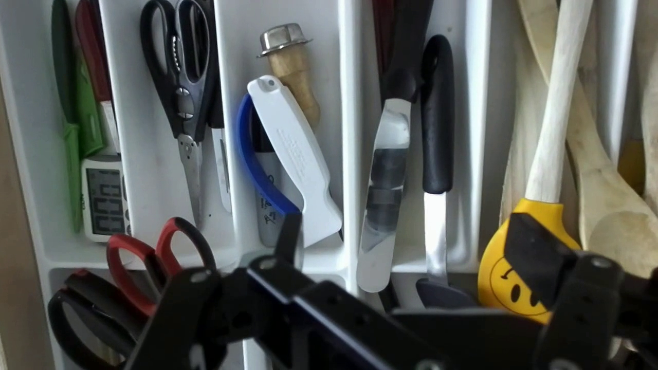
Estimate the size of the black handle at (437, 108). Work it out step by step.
Physical size ~ 12.2 cm
Edges: (437, 35), (437, 193)
Size in the image = 193 - 35 = 158 px
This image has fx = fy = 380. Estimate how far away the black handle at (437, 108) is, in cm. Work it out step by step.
Depth = focal length * physical size / size in the image = 380 * 12.2 / 158 = 29.3 cm
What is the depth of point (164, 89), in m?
0.323
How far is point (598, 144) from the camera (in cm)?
25.2
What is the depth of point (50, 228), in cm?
34.3
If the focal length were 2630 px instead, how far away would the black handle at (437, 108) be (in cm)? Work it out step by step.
Depth = focal length * physical size / size in the image = 2630 * 12.2 / 158 = 203.1 cm
